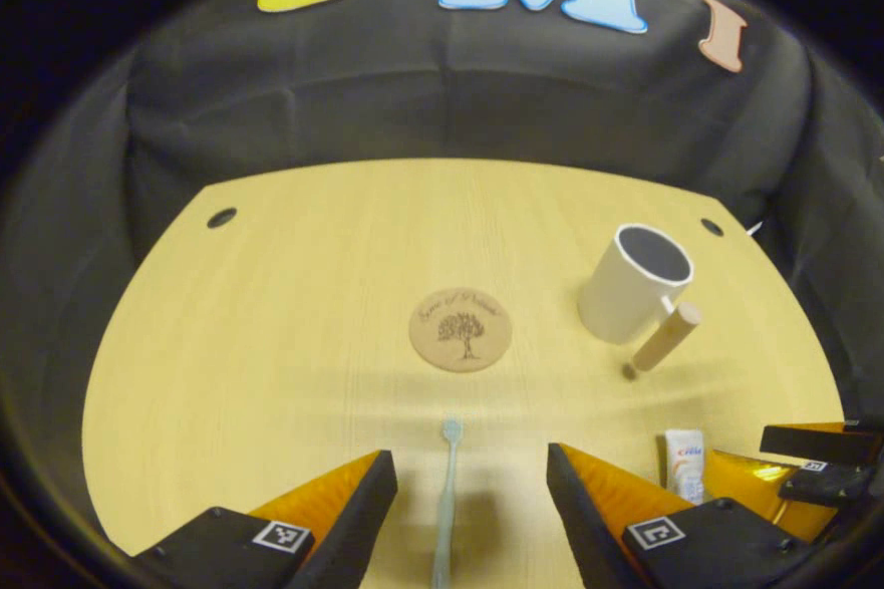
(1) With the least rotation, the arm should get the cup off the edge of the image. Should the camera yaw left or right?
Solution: left
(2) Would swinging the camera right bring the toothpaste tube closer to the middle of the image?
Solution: yes
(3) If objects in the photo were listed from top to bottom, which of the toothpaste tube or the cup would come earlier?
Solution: the cup
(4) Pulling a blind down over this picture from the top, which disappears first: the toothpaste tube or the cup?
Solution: the cup
